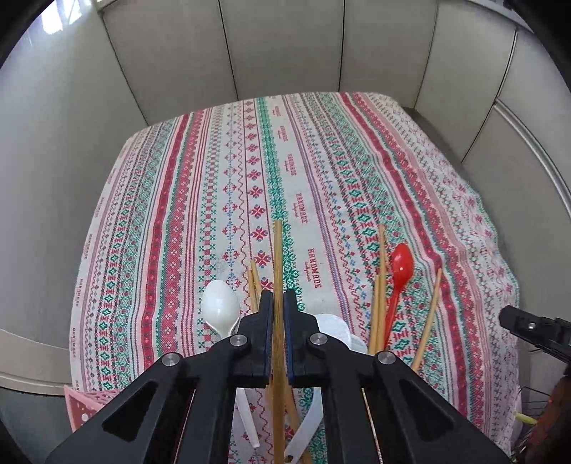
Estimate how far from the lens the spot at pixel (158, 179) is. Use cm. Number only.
28.3
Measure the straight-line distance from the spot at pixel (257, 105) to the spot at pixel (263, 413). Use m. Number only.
0.453
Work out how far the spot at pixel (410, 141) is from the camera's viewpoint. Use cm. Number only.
29.0
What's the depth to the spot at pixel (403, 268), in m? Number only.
0.189
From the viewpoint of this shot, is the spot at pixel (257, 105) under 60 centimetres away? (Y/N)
Y
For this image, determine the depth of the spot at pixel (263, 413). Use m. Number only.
0.147
